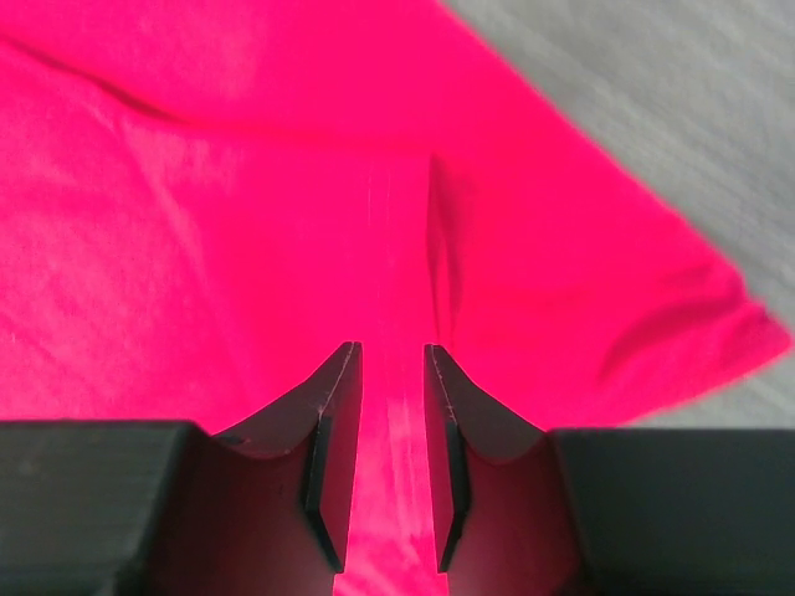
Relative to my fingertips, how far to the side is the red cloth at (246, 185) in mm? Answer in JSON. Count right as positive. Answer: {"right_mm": -57}
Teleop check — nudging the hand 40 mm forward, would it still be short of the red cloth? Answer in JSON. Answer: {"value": true}
